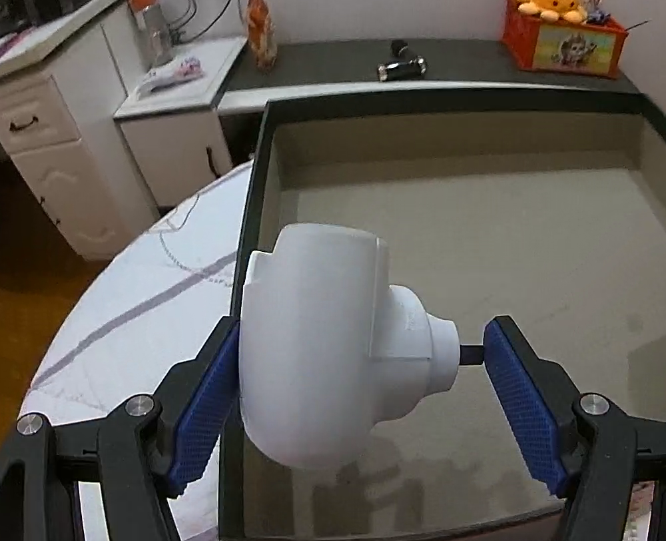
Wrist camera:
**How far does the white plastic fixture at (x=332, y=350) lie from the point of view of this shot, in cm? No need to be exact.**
8

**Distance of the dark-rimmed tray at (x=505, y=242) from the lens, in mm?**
221

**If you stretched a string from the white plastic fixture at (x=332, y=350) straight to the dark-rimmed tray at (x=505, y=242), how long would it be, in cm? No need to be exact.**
17

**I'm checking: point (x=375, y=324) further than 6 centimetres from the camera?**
yes

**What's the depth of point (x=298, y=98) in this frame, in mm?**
232

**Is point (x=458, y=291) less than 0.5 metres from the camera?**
yes

